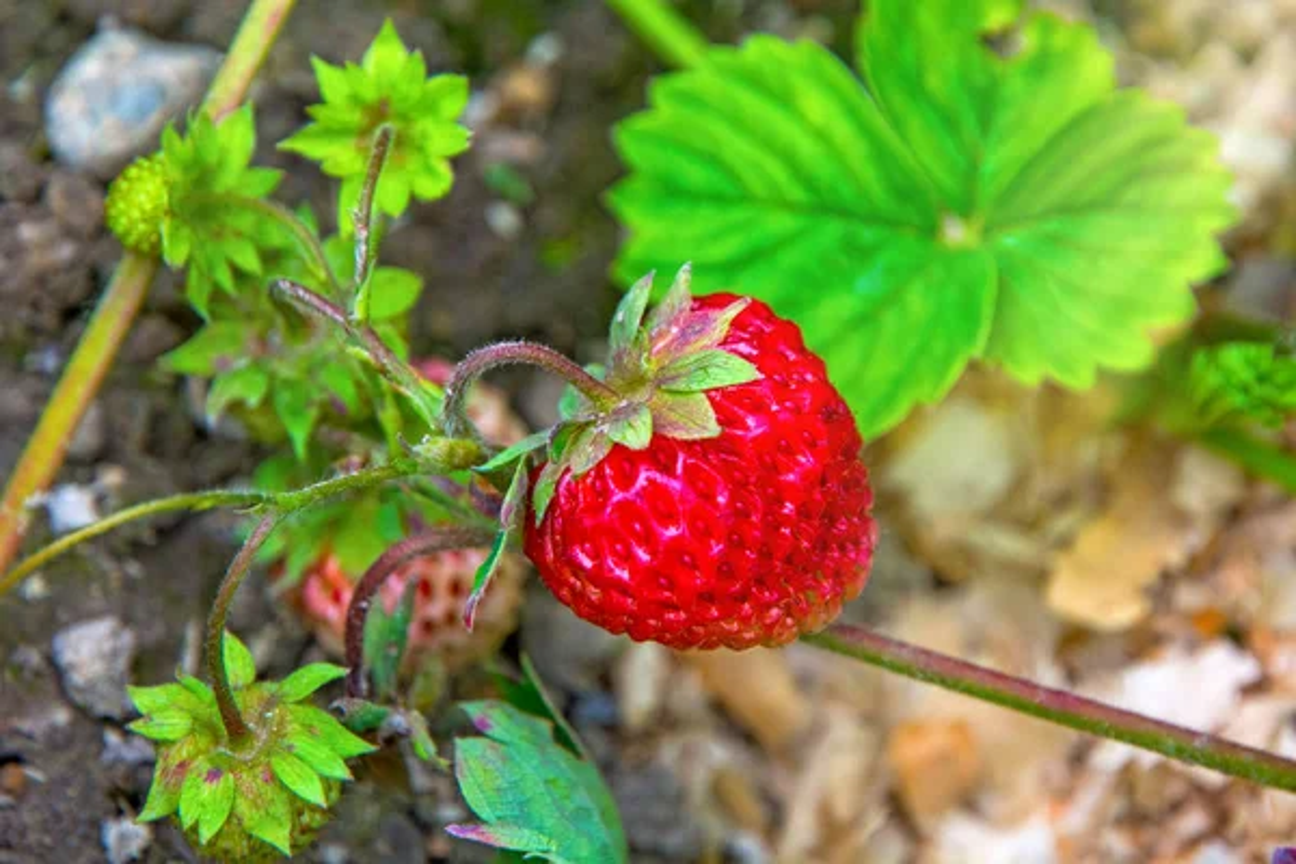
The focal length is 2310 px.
Longest side of the strawberry calyx located at (608, 398) — how long in cm?
Answer: 2.9
Would you mind estimating how wide the ripe red strawberry is in cm?
Answer: 2.5
How wide is the small stone located at (122, 98), for grasping purposes in cm?
Answer: 1.1
